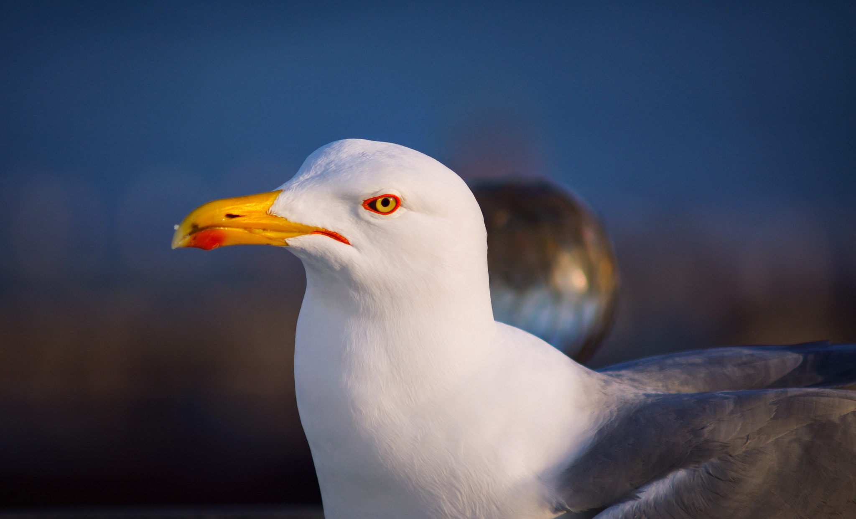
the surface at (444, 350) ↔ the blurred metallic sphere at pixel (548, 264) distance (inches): 5.4
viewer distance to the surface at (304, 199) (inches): 12.1
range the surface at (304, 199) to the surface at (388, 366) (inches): 2.6
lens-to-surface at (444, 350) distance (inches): 12.9
